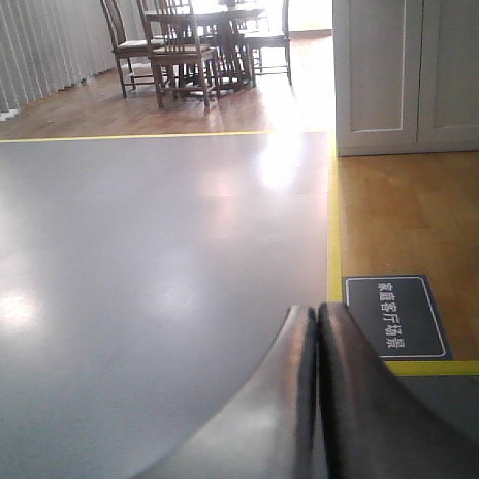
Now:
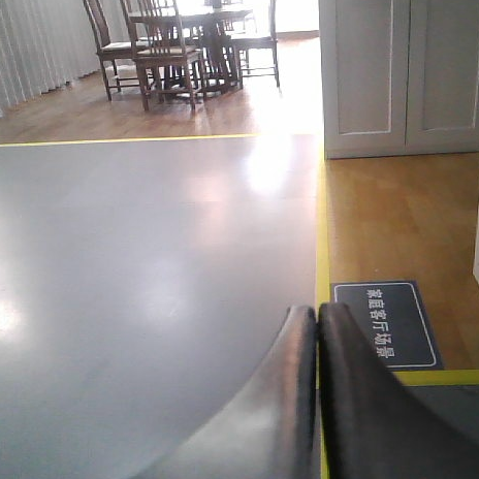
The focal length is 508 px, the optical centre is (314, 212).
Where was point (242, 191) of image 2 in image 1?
[255, 187]
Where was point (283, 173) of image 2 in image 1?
[295, 170]
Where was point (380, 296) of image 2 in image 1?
[391, 289]
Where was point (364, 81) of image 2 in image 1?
[377, 79]
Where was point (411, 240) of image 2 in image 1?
[422, 235]
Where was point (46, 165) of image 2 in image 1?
[64, 160]
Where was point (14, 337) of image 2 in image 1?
[36, 323]
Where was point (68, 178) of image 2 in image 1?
[85, 172]
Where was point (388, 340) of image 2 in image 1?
[398, 331]
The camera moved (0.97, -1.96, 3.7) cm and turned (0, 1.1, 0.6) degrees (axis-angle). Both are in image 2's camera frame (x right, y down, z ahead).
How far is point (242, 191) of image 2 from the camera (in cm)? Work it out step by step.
Match in image 1: (255, 187)
Lens distortion: small
With the camera's turn undone = (255, 187) rotated by (0, -1.1, -0.6) degrees = (245, 188)
Parallax in x = 245 - 242 = 3 px, too small to triangulate
Depth ≈ 264.3 cm
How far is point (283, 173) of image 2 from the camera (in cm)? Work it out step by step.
Match in image 1: (295, 170)
Lens distortion: small
With the camera's turn undone = (295, 170) rotated by (0, -1.1, -0.6) degrees = (285, 170)
Parallax in y = 170 - 173 = -3 px, too small to triangulate
Depth ≈ 281.5 cm
